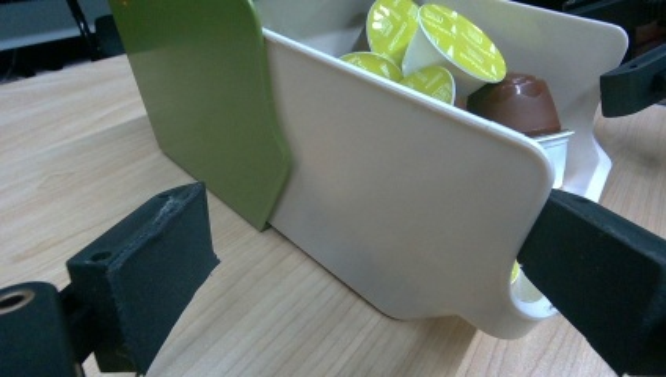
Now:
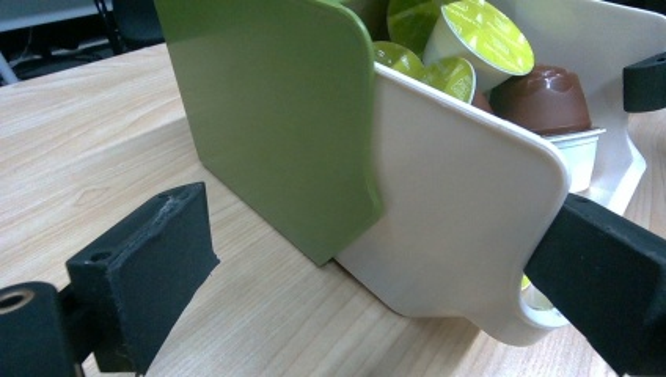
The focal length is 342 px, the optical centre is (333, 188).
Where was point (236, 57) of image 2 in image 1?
[174, 40]
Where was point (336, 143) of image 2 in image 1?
[251, 102]
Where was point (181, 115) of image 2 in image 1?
[147, 112]
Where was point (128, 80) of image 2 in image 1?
[98, 84]
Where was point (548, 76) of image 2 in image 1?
moved
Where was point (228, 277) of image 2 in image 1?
hidden
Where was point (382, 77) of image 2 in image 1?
[272, 38]
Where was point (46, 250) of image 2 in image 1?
[9, 225]
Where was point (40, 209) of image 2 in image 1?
[5, 192]
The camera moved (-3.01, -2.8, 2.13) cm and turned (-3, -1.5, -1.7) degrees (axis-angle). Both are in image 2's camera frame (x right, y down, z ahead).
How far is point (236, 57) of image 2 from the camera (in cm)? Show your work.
Match in image 1: (174, 40)
Lens distortion: small
With the camera's turn undone = (174, 40) rotated by (3, 1.5, 1.7) degrees = (186, 15)
Shift in x = 186 − 236 = -50 px
Pixels from centre = 186 − 333 = -147 px
Depth = (focal length × move right − pixels from centre × move ahead) ÷ shift = (342 × (-3.01) − (-147) × 2.13) ÷ (-50) = (-1029.42 − (-313.11)) ÷ (-50) = -716.31 ÷ (-50) = 14.3 cm
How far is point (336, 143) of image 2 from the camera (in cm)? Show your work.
Match in image 1: (251, 102)
Lens distortion: small
With the camera's turn undone = (251, 102) rotated by (3, 1.5, 1.7) degrees = (262, 81)
Shift in x = 262 − 336 = -74 px
Pixels from centre = 262 − 333 = -71 px
Depth = (focal length × move right − pixels from centre × move ahead) ÷ shift = (342 × (-3.01) − (-71) × 2.13) ÷ (-74) = (-1029.42 − (-151.23)) ÷ (-74) = -878.19 ÷ (-74) = 11.9 cm
